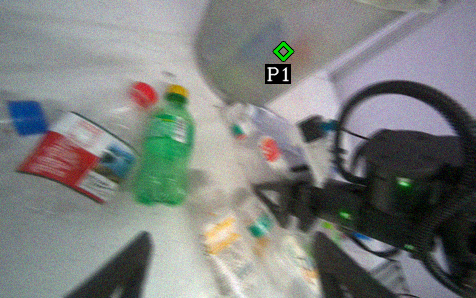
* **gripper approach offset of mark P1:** 8 inches
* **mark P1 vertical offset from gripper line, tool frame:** 4 inches up
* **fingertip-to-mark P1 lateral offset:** 3 inches right
